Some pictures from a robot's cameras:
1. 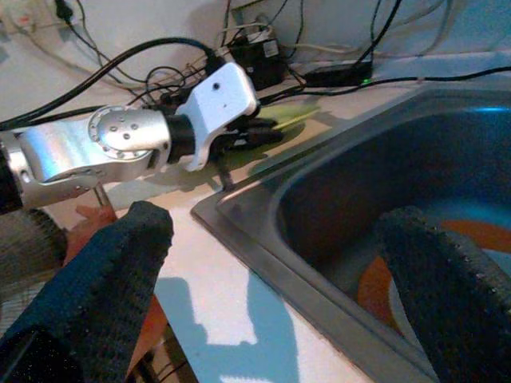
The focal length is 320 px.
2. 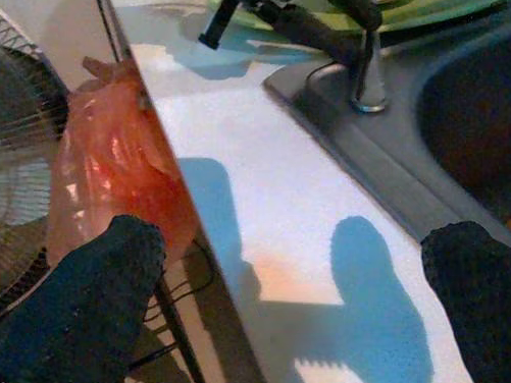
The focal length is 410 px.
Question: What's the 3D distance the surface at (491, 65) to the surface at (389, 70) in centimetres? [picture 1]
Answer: 16.3 cm

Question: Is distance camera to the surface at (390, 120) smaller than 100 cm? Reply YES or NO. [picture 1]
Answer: YES

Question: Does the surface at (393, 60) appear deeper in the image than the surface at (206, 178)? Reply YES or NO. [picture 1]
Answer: YES

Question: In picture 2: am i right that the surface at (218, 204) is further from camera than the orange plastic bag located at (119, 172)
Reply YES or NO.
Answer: NO

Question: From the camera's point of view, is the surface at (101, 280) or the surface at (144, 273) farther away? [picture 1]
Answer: the surface at (144, 273)

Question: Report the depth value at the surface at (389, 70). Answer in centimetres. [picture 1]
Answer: 57.4 cm

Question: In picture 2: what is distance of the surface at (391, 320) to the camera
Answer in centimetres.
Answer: 12.9 cm

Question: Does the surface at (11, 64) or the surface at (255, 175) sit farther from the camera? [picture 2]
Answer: the surface at (11, 64)

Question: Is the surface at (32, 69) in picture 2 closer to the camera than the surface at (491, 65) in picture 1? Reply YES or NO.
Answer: NO

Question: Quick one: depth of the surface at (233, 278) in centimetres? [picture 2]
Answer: 15.5 cm

